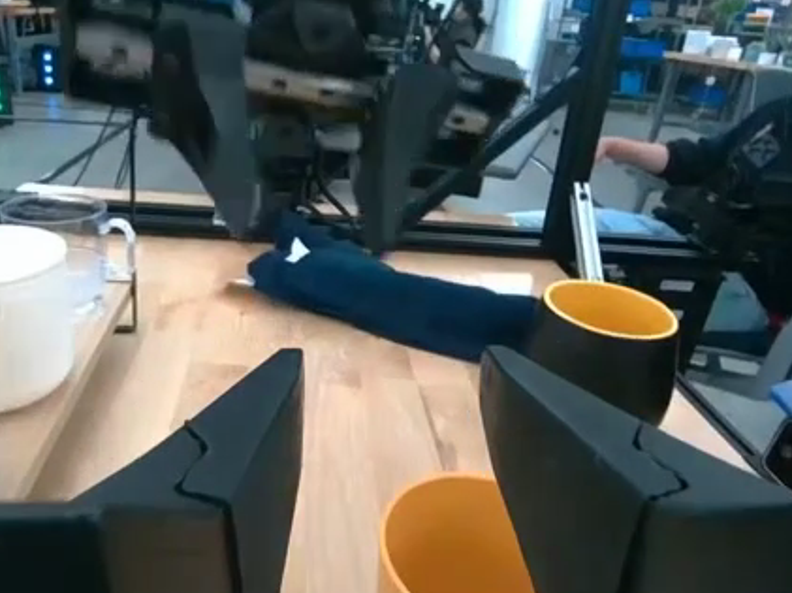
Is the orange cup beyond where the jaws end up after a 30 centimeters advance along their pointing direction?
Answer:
No.
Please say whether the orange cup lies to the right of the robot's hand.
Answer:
Yes.
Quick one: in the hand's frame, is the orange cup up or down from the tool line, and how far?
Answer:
Down by 16.2 centimeters.
